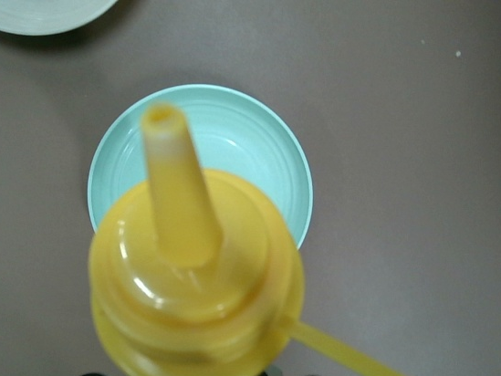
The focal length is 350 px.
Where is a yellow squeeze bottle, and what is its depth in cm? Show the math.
Position in the image: (197, 280)
Edge pixels: (115, 204), (271, 360)
Size in the image = √((271 − 115)² + (360 − 204)²) = 221 px
True size ≈ 6.8 cm
Depth = focal length × true size / size in the image = 350 × 6.8 / 221 = 10.8 cm
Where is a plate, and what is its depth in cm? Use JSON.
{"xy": [240, 137], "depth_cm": 31.9}
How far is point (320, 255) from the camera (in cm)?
36.1
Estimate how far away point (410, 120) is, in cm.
33.2
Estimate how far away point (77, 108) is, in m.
0.311
